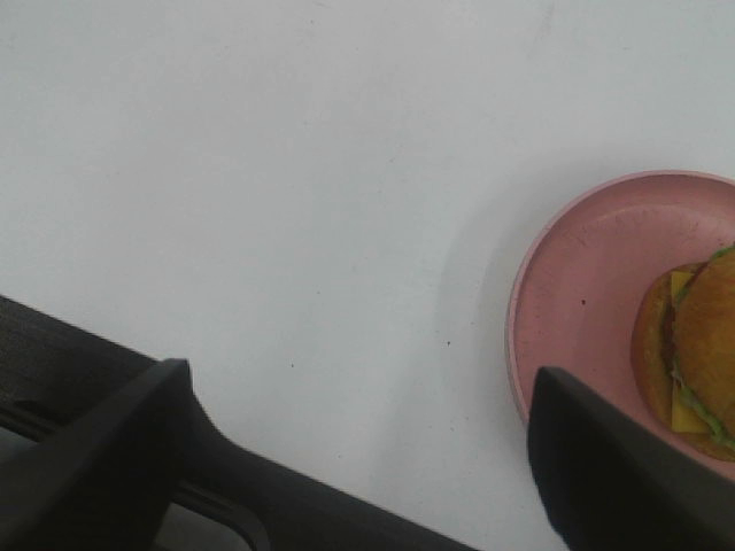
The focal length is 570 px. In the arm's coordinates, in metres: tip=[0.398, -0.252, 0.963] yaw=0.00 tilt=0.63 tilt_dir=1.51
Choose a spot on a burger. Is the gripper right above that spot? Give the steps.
Burger: at (695, 350)
Going straight down, the gripper lands at: (340, 409)
Offset right in the picture ≈ 0.156 m
Offset up in the picture ≈ 0.025 m
Picture right, in the arm's axes = (cos(yaw), sin(yaw)) = (cos(0.00), sin(0.00)) = (1.000, 0.000)
Picture up, in the arm's axes = (-sin(yaw), cos(yaw)) = (0.000, 1.000)
Move = offset right × picture right + offset up × picture up = 0.156 × (1.000, 0.000) + 0.025 × (0.000, 1.000) = (0.156, 0.025) m
New position = tip + move = (0.398, -0.252) + (0.156, 0.025) = (0.554, -0.227) m
Distance to move = √(0.156² + 0.025²) = 0.158 m
Lined up (within 0.02 m)? 0.158 ≥ 0.02, so no
